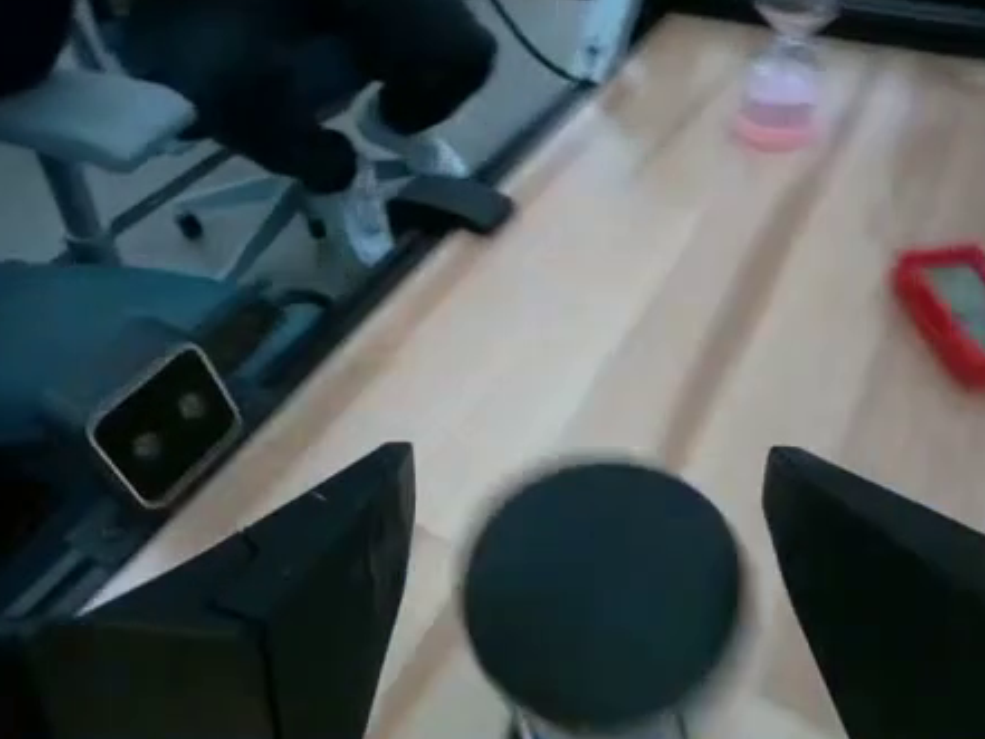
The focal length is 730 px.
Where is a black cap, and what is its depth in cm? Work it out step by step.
Position in the image: (604, 563)
Edges: (504, 691), (700, 495)
Apparent size = √((700 - 504)² + (691 - 495)²) = 277 px
Real size ≈ 4.5 cm
Depth = focal length · real size / apparent size = 730 · 4.5 / 277 = 11.9 cm
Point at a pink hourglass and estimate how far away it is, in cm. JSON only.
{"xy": [773, 106], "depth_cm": 36.2}
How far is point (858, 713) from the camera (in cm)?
8.3
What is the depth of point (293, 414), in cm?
27.1
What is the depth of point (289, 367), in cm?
28.4
